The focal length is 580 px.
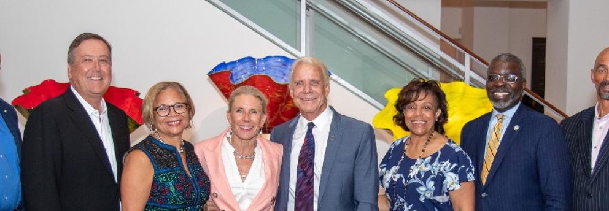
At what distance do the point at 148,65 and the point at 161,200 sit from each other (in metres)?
2.71

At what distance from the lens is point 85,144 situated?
2.45 m

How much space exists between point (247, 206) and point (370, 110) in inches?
105

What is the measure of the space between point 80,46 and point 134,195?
73 centimetres

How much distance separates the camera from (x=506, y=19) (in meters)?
9.74

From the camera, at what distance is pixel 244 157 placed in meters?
2.49

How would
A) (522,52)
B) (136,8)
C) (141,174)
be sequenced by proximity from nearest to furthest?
1. (141,174)
2. (136,8)
3. (522,52)

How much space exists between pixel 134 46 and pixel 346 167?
296 centimetres

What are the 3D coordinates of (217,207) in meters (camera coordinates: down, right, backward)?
(0.43, -0.36, -2.44)

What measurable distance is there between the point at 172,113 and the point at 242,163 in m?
0.36

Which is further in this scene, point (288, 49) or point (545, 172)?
point (288, 49)

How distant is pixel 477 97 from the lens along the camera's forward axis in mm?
3798

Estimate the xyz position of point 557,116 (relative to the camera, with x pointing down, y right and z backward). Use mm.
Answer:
(113, 2531, -5638)

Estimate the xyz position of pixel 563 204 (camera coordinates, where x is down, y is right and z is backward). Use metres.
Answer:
(0.41, 1.07, -2.32)

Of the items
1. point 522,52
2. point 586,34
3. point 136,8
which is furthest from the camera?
point 522,52

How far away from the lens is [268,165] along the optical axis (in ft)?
8.17

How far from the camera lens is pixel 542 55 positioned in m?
9.55

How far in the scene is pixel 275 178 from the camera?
2.51m

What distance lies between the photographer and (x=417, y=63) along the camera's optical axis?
5.07 meters

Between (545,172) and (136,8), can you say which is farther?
(136,8)

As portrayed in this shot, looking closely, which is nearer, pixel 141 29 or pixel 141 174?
pixel 141 174

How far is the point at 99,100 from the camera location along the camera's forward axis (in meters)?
2.62

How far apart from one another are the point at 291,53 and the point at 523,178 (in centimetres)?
280
